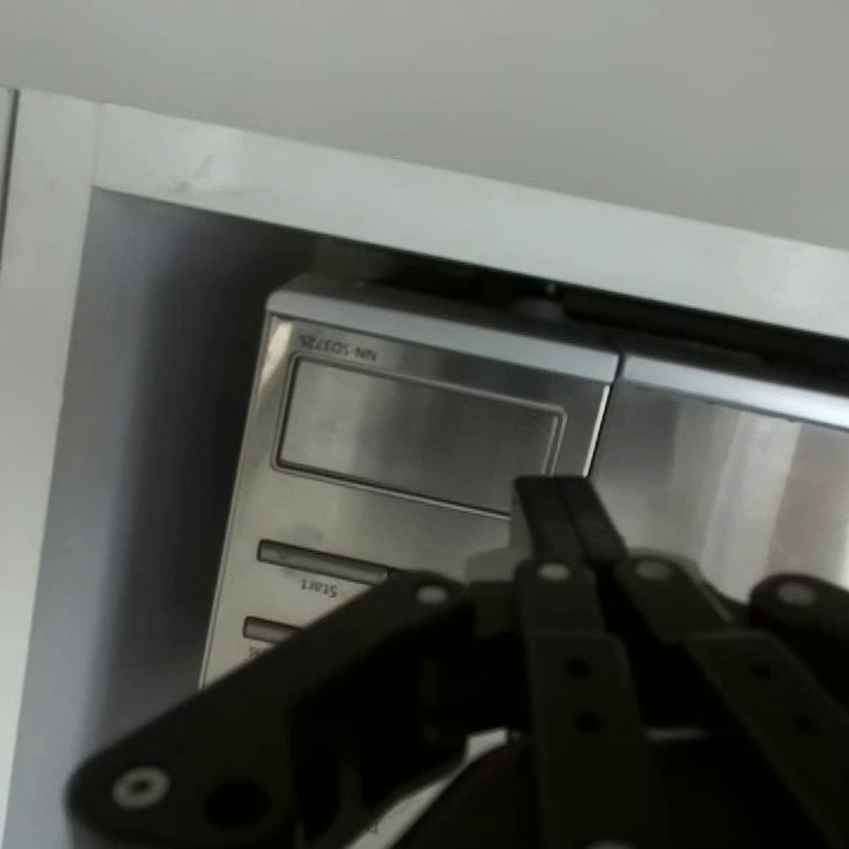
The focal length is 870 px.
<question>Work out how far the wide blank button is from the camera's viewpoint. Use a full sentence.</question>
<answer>The distance from the camera to the wide blank button is 0.211 m.</answer>
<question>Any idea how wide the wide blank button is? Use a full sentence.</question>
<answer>The width of the wide blank button is 0.028 m.</answer>
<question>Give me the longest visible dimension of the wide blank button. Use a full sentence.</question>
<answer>The longest visible dimension of the wide blank button is 0.065 m.</answer>
